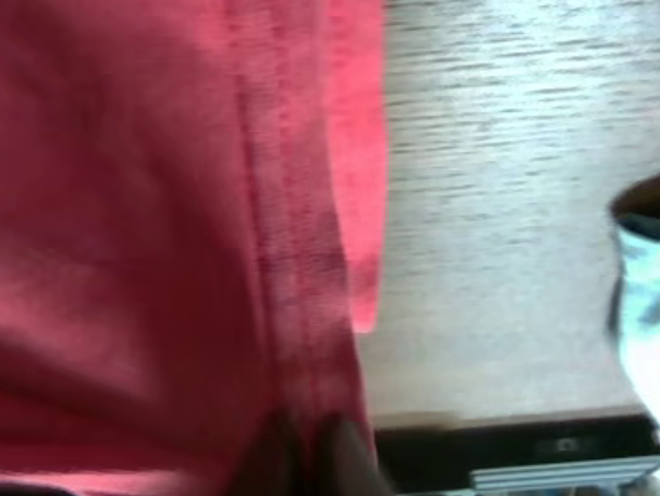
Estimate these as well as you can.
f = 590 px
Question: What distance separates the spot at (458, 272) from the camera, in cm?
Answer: Approx. 17.6 cm.

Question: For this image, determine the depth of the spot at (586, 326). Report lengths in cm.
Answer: Approx. 21.5 cm.

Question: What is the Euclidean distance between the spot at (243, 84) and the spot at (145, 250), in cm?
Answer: Approx. 5.1 cm.

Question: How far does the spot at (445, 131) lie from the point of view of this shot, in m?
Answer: Approx. 0.126 m.

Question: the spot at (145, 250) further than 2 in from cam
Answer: Yes.

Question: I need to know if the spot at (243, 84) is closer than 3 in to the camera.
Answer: No.

